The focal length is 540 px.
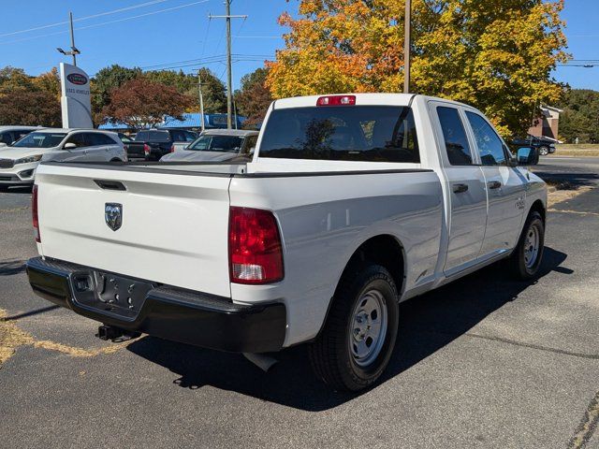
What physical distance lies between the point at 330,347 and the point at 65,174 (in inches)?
77.5

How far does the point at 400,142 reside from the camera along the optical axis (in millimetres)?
4375

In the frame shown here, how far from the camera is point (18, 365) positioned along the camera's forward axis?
3820 mm

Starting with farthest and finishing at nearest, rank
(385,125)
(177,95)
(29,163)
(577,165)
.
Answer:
1. (177,95)
2. (577,165)
3. (29,163)
4. (385,125)

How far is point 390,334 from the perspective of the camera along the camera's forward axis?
12.2 ft

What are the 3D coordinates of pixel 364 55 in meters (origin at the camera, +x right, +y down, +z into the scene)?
(1.97, -5.12, 16.28)

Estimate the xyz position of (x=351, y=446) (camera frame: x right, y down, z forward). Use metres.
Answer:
(0.28, 1.20, 2.90)

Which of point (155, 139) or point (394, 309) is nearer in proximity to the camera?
point (394, 309)

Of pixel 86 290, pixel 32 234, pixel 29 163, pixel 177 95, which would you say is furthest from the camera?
pixel 177 95

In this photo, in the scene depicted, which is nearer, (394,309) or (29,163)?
(394,309)

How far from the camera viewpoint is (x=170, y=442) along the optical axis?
290cm

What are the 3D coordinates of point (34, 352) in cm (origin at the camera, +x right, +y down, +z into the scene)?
(-201, 97, 406)

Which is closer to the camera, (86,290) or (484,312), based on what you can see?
(86,290)

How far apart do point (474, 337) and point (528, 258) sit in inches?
88.7

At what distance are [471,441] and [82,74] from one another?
2653cm

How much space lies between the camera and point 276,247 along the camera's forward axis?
269cm

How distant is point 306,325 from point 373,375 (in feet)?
2.86

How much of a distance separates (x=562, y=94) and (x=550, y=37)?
157cm

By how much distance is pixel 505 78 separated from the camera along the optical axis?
589 inches

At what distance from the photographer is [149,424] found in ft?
10.1

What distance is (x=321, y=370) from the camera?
331 cm

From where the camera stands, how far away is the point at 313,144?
471cm

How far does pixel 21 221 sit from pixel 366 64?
35.6 feet
